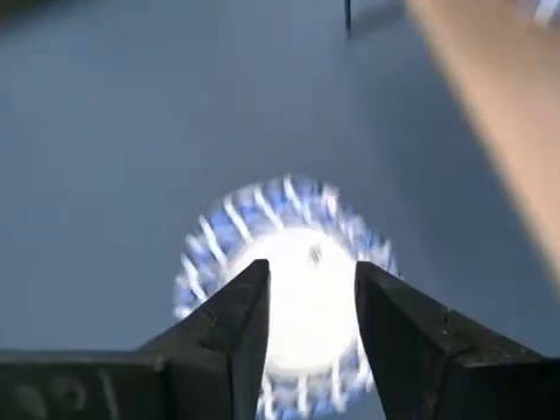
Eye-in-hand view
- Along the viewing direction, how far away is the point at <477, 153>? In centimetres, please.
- The depth is 37.4 centimetres.
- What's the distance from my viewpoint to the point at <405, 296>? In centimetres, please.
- Roughly 7.8 centimetres from the viewpoint.
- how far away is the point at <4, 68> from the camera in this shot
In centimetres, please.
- It's roughly 53.3 centimetres from the lens.
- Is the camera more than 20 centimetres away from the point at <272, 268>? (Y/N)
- Y
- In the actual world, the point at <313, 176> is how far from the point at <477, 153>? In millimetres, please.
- About 166 millimetres, straight-line.
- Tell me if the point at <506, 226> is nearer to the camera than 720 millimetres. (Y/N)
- Y
